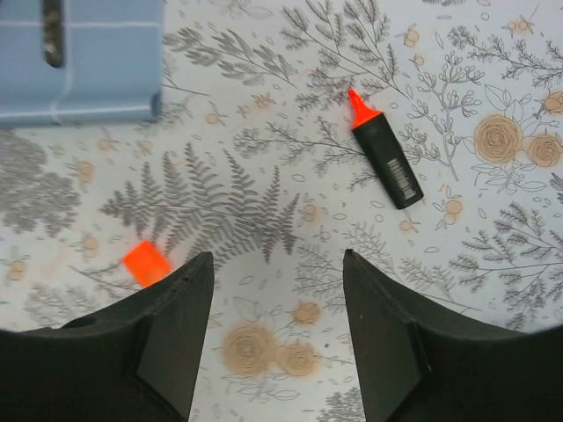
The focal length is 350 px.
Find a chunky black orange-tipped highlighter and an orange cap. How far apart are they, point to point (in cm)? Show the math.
Chunky black orange-tipped highlighter: at (372, 131), depth ≈ 26.0 cm
Orange cap: at (145, 263), depth ≈ 26.4 cm
Gap across the image ≈ 20.0 cm
Depth gap = 26.4 − 26.0 = 0.4 cm
Straight-line distance = √(gap across the image² + depth gap²) = √(20.0² + 0.4²) = 20.0 cm
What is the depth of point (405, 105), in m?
0.275
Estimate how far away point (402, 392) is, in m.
0.074
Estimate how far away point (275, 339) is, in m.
0.280
